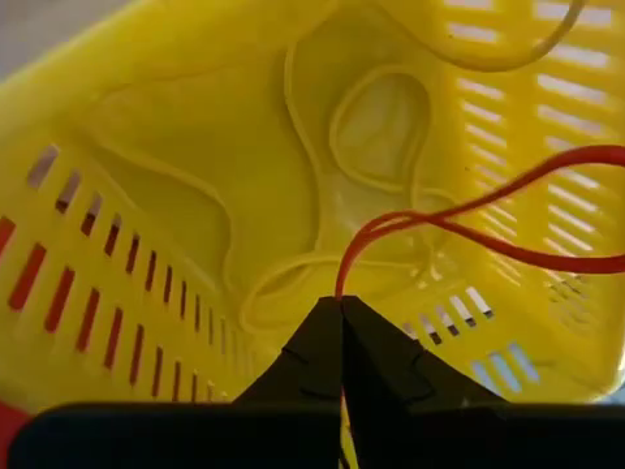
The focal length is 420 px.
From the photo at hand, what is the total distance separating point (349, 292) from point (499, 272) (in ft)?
0.175

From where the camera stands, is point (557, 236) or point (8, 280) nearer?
point (8, 280)

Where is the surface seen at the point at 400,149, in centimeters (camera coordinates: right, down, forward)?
(2.5, -2.4, 12.1)

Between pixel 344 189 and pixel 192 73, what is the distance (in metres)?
0.053

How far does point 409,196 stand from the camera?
0.430 feet

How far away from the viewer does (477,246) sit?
14.9 centimetres

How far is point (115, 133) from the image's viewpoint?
96 millimetres

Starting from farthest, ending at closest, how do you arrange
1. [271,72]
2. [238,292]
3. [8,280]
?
[238,292] → [271,72] → [8,280]

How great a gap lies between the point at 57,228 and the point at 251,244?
0.184 ft

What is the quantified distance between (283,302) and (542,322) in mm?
87

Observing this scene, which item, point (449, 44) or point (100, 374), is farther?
point (449, 44)

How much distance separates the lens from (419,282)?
0.157 metres

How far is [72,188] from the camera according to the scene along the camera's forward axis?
0.088 meters

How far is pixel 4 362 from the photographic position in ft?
0.199

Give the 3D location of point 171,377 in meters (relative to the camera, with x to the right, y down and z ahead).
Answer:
(-0.033, 0.033, 0.097)

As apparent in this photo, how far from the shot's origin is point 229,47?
0.092m

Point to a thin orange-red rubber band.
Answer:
[534,214]

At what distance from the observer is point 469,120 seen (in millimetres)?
112
